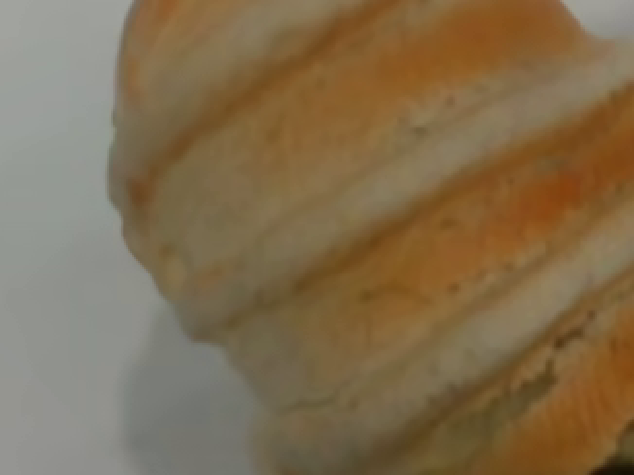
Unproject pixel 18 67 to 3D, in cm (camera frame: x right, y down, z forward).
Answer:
(-8.6, -4.9, 34.2)

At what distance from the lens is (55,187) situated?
1.075 feet

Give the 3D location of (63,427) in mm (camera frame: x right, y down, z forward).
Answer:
(-65, 49, 301)

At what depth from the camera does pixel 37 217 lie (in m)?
0.324

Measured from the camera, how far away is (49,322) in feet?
1.024

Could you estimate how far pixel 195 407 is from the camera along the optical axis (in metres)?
0.305

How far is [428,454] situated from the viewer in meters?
0.138

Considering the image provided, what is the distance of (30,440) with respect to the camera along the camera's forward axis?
0.982 feet

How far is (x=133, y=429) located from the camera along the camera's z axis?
30.2 centimetres

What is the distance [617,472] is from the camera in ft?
0.421

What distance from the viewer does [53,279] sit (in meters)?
0.317

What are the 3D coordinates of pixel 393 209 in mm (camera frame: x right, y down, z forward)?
(9, -3, 140)
